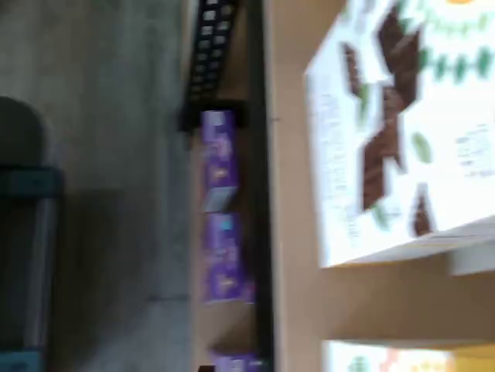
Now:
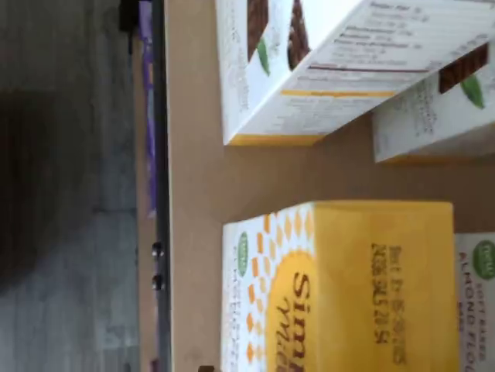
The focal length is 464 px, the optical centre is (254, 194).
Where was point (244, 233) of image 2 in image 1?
[360, 357]
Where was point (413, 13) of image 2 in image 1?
out of view
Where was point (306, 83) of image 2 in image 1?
[424, 242]
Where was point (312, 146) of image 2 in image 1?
[398, 268]
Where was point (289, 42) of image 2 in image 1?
[417, 218]
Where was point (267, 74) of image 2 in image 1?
[386, 231]
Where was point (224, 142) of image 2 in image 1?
[322, 265]
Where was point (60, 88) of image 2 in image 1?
[123, 184]
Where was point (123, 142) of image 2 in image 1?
[177, 232]
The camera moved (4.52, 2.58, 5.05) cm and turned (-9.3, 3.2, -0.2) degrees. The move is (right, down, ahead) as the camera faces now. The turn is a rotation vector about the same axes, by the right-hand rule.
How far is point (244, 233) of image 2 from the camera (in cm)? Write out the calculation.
In image 1: (360, 357)
Lens distortion: small
Corrected for the turn = (360, 357) rotated by (9.3, -3.2, 0.2) degrees = (329, 275)
Shift in x = 329 − 244 = 85 px
Pixels from centre = 329 − 254 = 75 px
Depth = (focal length × move right − pixels from centre × move ahead) / shift = (464 × 4.52 − 75 × 5.05) / 85 = (2097.28 − 378.75) / 85 = 1718.53 / 85 = 20.2 cm
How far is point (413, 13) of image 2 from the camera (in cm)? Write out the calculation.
In image 1: out of view, so can't triangulate
Estimated depth ≈ 11.6 cm
